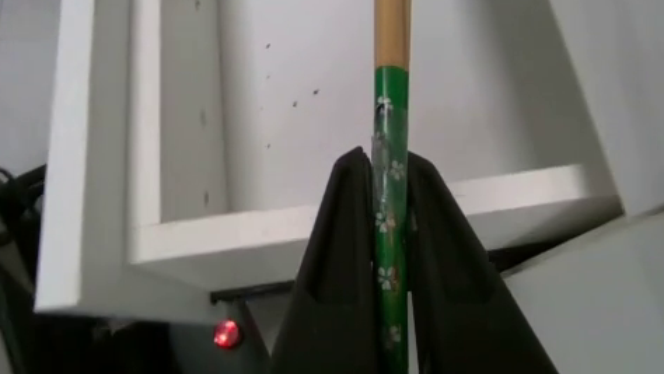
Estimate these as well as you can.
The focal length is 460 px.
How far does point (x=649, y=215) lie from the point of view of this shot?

Roughly 15.6 centimeters

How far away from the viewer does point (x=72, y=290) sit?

Roughly 18.4 centimeters

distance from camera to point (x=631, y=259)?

Roughly 16.6 centimeters

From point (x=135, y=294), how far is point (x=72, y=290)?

Roughly 5.0 centimeters

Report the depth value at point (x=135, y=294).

Roughly 23.2 centimeters

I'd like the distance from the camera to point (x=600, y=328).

Roughly 19.3 centimeters

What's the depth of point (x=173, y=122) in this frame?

Roughly 26.9 centimeters

